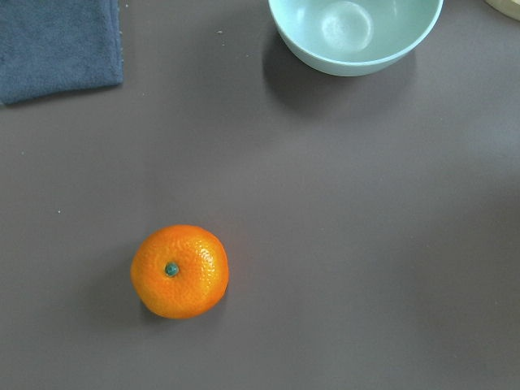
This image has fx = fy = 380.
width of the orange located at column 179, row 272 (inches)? Around 2.8 in across.
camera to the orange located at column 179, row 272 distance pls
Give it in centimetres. It's roughly 26.6 cm from the lens.
